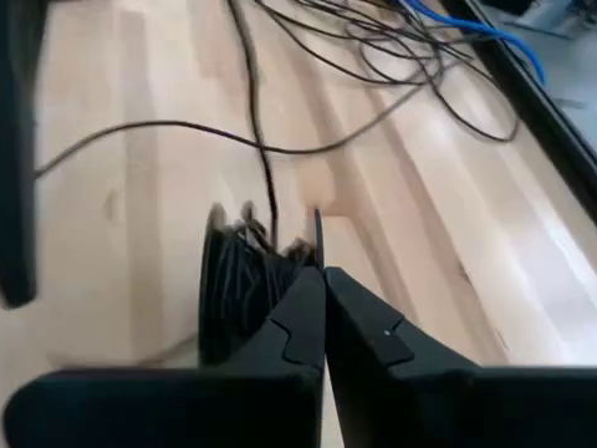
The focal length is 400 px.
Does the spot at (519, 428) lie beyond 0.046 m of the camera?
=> no
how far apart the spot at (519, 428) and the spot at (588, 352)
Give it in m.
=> around 0.245 m
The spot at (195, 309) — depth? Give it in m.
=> around 0.164 m
